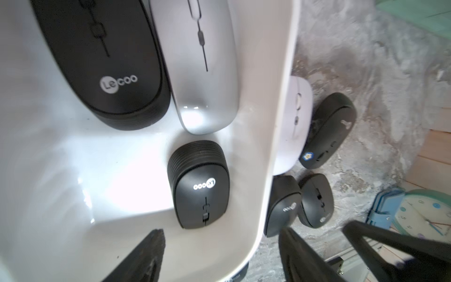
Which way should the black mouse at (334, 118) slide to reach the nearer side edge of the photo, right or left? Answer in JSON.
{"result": "right"}
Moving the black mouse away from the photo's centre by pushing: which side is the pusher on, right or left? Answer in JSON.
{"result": "left"}
